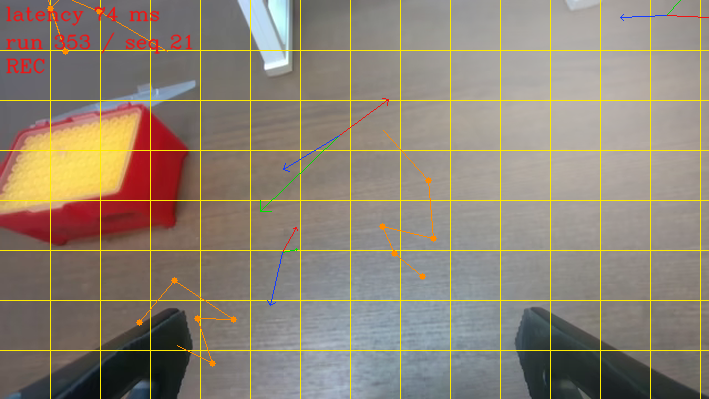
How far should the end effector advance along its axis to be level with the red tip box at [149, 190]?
about 174 millimeters
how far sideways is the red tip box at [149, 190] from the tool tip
160 millimeters to the left
